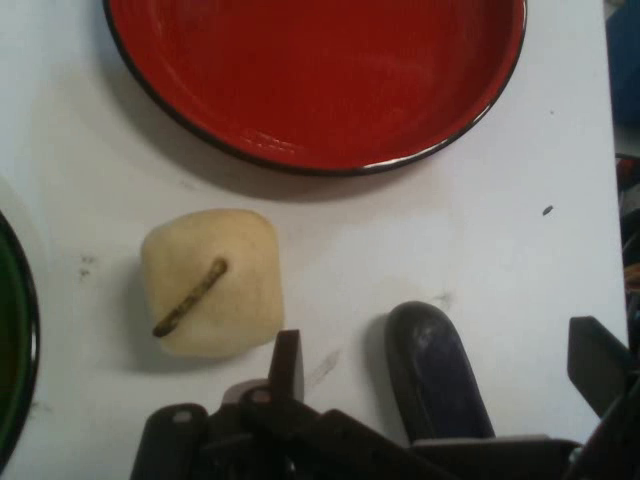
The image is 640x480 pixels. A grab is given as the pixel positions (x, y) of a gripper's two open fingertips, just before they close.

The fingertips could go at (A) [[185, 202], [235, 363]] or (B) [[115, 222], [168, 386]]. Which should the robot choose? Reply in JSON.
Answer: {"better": "A", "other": "slips"}

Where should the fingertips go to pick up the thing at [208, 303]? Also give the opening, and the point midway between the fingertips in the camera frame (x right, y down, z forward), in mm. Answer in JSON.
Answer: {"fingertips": [[118, 293], [303, 273]], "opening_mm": 81, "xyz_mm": [-47, 19, 269]}

